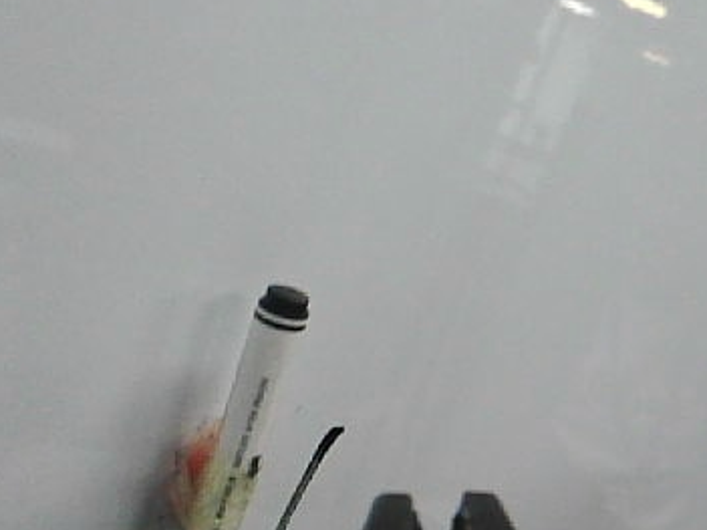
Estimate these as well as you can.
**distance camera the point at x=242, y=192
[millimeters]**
Along the camera's viewing axis, the point at x=242, y=192 is 287 millimeters out.

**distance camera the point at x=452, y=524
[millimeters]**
Along the camera's viewing axis, the point at x=452, y=524 is 102 millimeters out.

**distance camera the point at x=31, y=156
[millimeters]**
Along the camera's viewing axis, the point at x=31, y=156 is 247 millimeters out.

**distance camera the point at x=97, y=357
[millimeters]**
Along the camera's viewing axis, the point at x=97, y=357 is 282 millimeters out.

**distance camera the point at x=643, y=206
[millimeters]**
Along the camera's viewing axis, the point at x=643, y=206 is 412 millimeters out.

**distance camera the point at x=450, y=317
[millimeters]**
Along the camera's viewing axis, the point at x=450, y=317 is 367 millimeters out.

